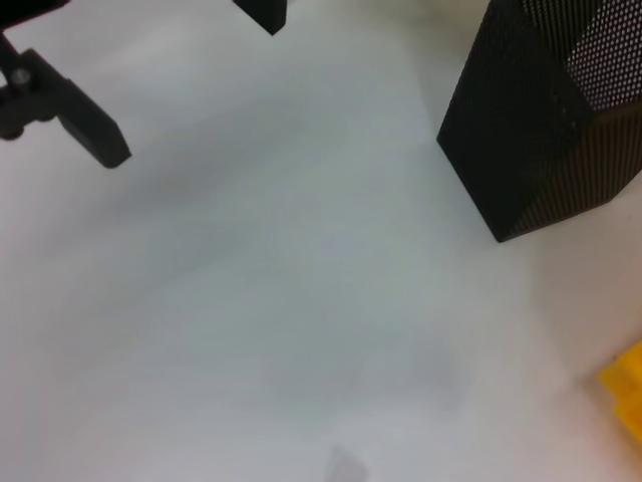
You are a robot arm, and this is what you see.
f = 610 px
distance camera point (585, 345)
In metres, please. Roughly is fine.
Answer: 0.29 m from the camera.
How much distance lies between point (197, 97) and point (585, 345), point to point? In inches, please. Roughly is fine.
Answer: About 10 in.
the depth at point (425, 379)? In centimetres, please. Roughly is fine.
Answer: Around 28 cm.
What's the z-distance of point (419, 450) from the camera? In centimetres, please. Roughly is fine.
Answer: 27 cm, roughly.
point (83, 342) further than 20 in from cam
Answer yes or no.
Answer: no
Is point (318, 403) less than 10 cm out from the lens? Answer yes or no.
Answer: no
